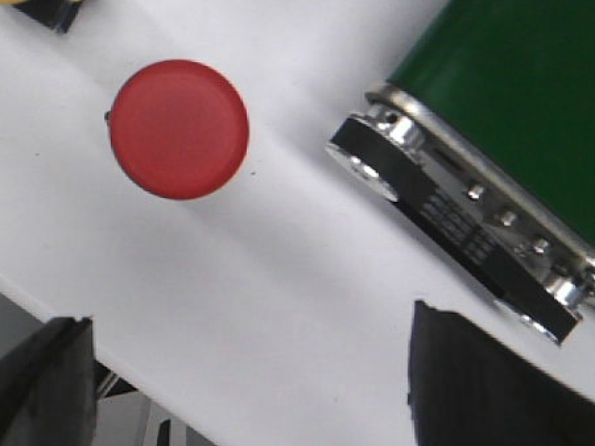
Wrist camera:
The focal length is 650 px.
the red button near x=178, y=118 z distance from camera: 17.9 cm
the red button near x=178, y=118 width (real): 3.9 cm
